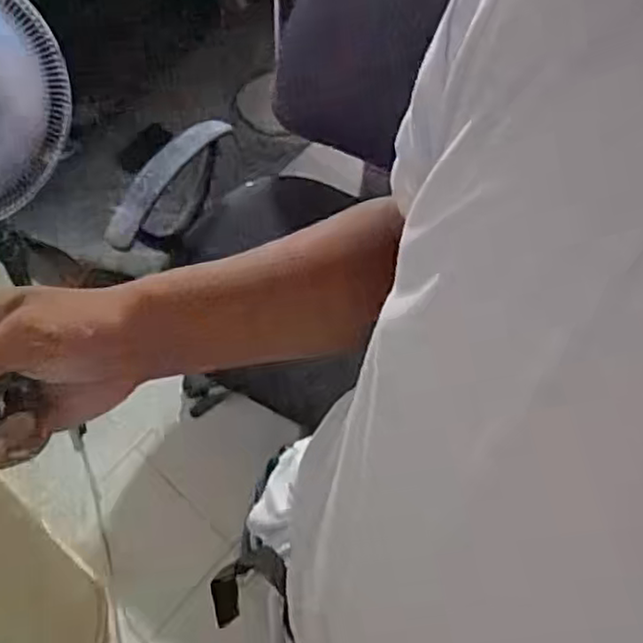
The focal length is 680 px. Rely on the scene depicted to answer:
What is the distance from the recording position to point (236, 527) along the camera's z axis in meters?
1.433

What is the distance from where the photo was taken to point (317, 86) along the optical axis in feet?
3.734

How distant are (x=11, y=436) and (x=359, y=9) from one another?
89.0cm

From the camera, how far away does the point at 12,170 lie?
3.750 ft

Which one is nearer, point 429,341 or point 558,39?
point 558,39

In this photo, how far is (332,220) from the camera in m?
0.471

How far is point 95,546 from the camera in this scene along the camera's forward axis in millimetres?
1352

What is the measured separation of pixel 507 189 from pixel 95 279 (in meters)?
1.465

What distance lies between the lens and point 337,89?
114.5cm

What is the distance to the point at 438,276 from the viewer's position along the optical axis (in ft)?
0.875

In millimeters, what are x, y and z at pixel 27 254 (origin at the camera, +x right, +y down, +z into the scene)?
(-645, -148, 1426)

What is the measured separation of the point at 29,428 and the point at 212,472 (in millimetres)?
1156

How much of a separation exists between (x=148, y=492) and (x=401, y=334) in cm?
122.6

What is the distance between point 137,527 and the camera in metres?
1.379

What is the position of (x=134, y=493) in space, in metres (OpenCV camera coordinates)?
(-0.384, 0.340, 1.401)

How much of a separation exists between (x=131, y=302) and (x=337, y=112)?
2.974 feet

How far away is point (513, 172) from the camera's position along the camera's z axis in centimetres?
24.6

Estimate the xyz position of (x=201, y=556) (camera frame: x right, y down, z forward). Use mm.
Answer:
(-243, 453, 1395)

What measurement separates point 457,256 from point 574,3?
9.5cm
